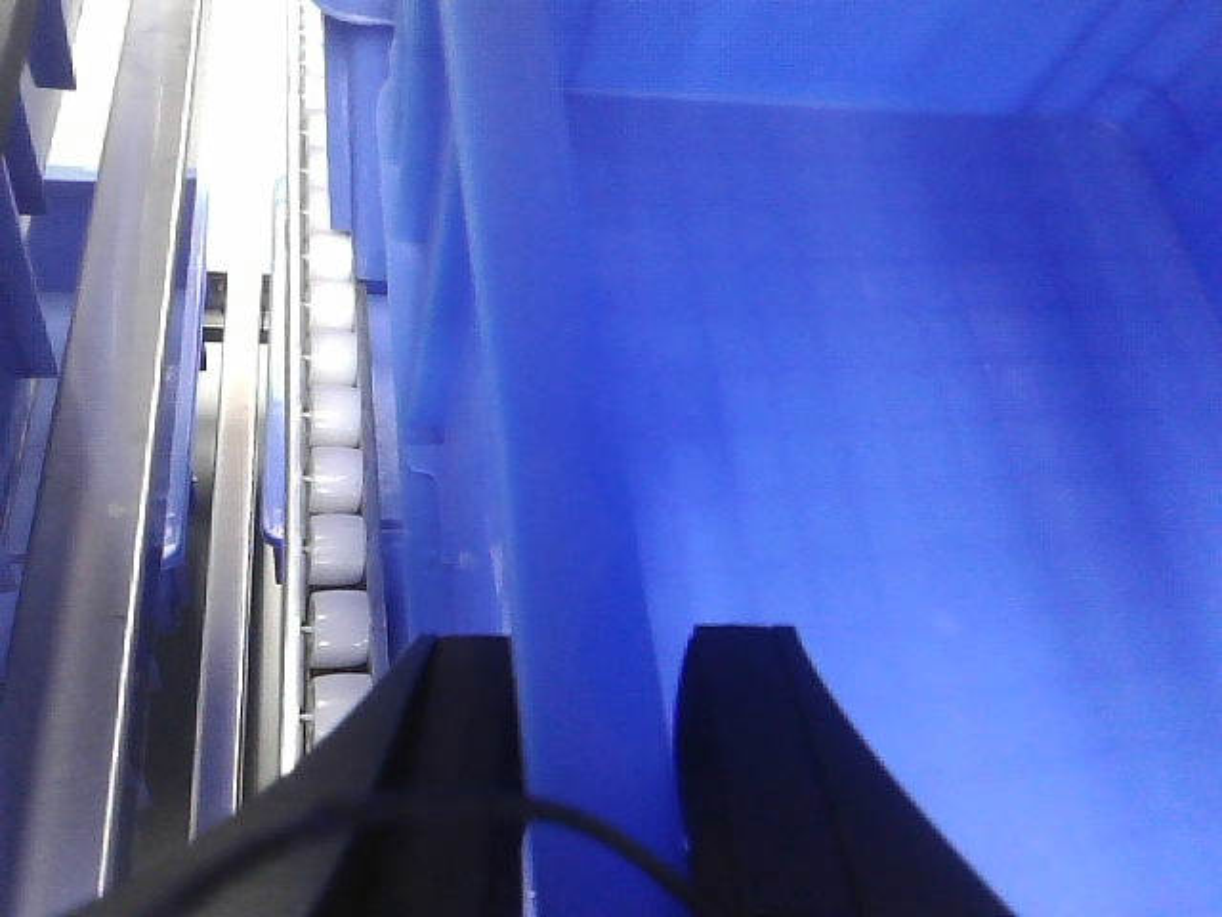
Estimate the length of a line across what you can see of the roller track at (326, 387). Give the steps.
True size ≈ 3.8 cm
Opposite edges: (288, 387), (366, 388)
Size in the image = sqrt((366 - 288)^2 + (388 - 387)^2) = 78 px
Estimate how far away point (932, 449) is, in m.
0.312
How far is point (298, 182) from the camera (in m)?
0.527
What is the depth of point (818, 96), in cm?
35.9
